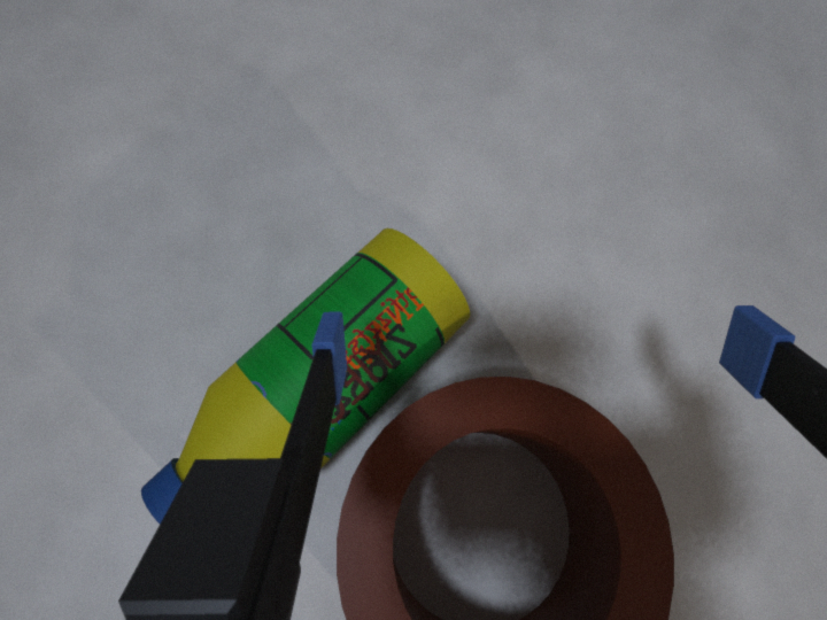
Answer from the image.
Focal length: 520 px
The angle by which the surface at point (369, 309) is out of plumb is 88 degrees.
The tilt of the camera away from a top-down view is 16 degrees.
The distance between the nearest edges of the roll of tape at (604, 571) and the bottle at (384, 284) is 0.006 m.
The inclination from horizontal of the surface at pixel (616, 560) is 88 degrees.
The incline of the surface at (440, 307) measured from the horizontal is 39 degrees.
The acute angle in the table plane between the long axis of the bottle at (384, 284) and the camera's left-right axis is 46 degrees.
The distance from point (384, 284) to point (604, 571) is 0.127 m.
